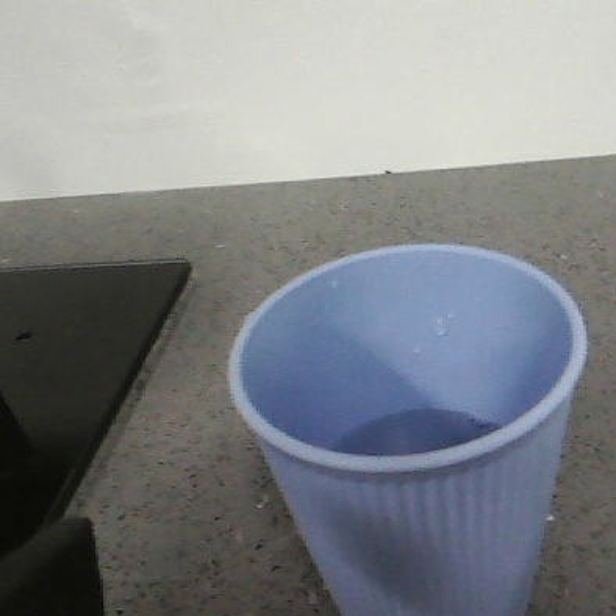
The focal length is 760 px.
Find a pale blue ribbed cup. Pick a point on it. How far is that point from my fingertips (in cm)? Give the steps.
Where the fingertips would meet: at (385, 566), depth ~ 11.7 cm
Pale blue ribbed cup: at (394, 355), depth ~ 22.4 cm
Ahead = object depth - fingertip depth = 22.4 - 11.7 = 10.7 cm
Right of the fingertips ~ 0.3 cm
Down from the fingertips ~ -3.3 cm
Distance = sqrt(ahead**2 + right**2 + down**2) = sqrt(10.7**2 + 0.3**2 + (-3.3)**2) = 11.2 cm
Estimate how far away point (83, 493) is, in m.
0.301
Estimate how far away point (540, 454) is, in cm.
16.2
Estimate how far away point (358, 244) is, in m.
0.423
